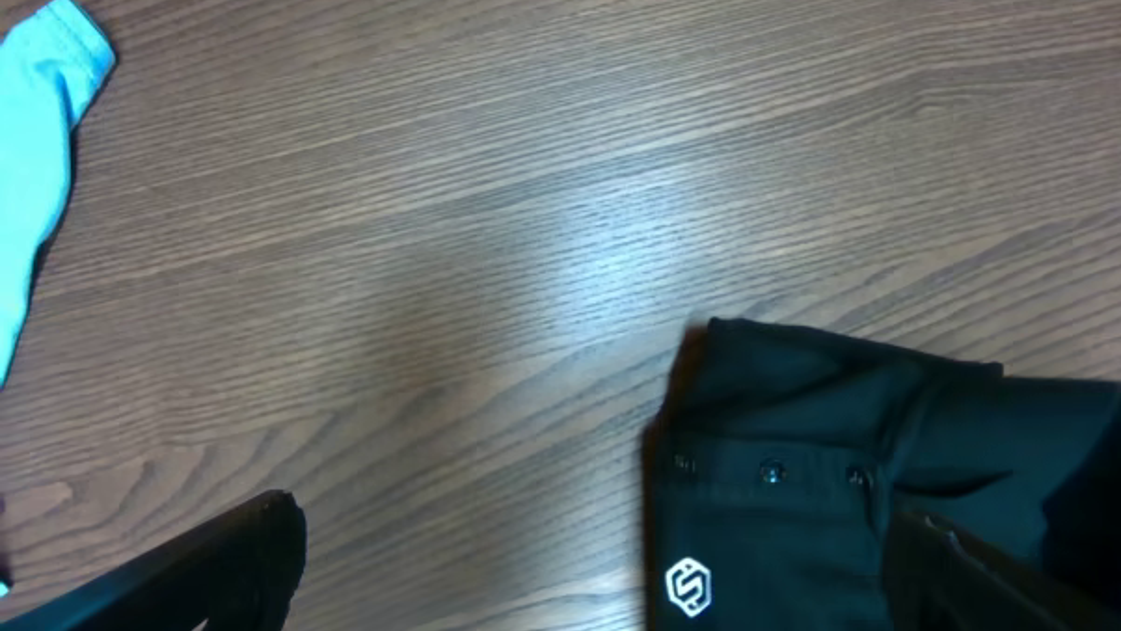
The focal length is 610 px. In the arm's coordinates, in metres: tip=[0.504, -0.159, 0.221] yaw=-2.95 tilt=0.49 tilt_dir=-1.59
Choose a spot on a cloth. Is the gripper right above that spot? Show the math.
Cloth: pixel (56, 51)
Going straight down, the gripper lands at: (547, 385)
Error right in the picture ≈ -0.231 m
Error up in the picture ≈ 0.157 m
Picture right, in the arm's axes = (cos(yaw), sin(yaw)) = (cos(-2.95), sin(-2.95)) = (-0.982, -0.190)
Picture up, in the arm's axes = (-sin(yaw), cos(yaw)) = (0.190, -0.982)
Move = error right * picture right + error up * picture up = -0.231 * (-0.982, -0.190) + 0.157 * (0.190, -0.982) = (0.257, -0.110) m
Target = tip + move = (0.504, -0.159) + (0.257, -0.110) = (0.761, -0.269) m
Length of the move = sqrt(0.257^2 + (-0.110)^2) = 0.280 m
Lined up (within 0.02 m)? 0.280 >= 0.02, so no
